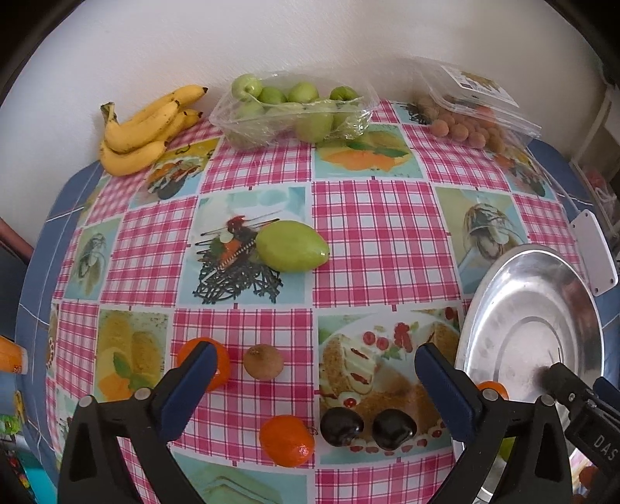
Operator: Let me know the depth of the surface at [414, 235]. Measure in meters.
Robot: 0.20 m
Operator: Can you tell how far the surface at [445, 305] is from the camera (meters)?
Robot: 0.17 m
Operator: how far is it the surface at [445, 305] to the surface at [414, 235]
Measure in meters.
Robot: 0.07 m
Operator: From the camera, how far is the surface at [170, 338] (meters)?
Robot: 0.18 m
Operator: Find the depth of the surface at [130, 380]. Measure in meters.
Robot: 0.16 m
